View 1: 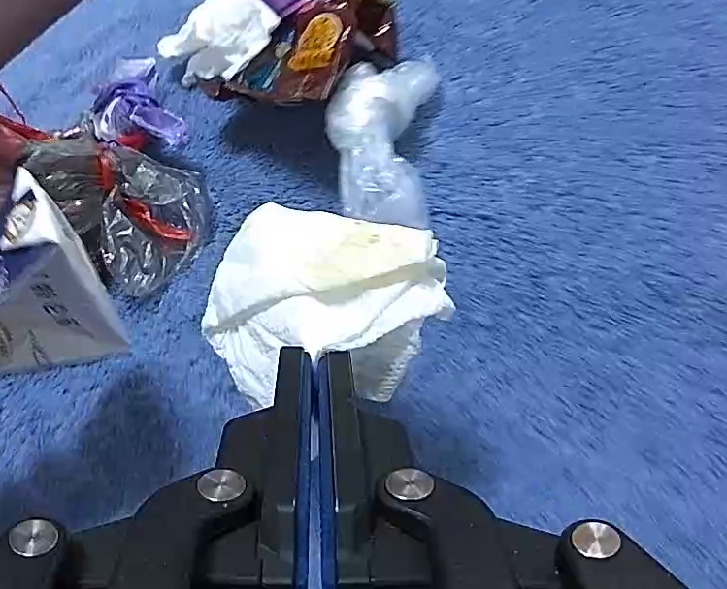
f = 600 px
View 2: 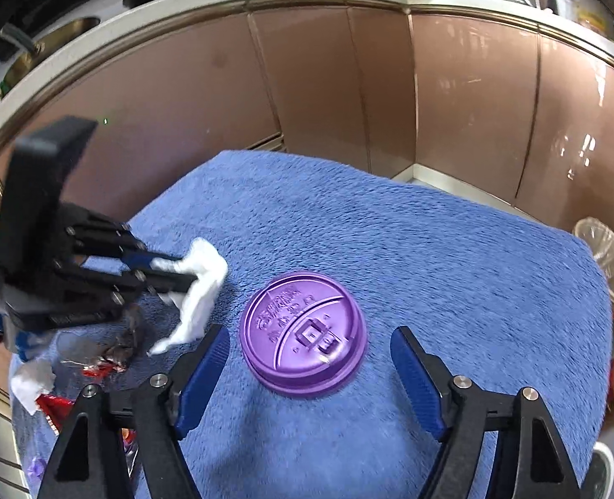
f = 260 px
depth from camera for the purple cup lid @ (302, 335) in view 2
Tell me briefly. Close to 14.0 cm.
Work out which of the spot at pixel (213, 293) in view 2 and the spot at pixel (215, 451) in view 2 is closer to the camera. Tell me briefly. Closer: the spot at pixel (215, 451) in view 2
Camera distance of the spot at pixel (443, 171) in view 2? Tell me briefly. About 90.8 cm.
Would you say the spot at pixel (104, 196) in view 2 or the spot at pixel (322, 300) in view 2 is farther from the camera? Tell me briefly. Farther: the spot at pixel (104, 196) in view 2
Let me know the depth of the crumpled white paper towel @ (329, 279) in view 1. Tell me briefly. 13.2 cm or so.
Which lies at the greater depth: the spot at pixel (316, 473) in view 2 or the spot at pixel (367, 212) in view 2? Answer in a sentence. The spot at pixel (367, 212) in view 2 is farther.
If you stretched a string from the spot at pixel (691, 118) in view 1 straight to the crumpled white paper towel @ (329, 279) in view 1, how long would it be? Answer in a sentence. The distance is about 18.1 cm.
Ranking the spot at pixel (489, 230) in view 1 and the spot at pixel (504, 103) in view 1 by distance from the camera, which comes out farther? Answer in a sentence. It's the spot at pixel (504, 103) in view 1.
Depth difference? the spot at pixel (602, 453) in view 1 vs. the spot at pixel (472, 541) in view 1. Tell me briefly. 8.6 cm.
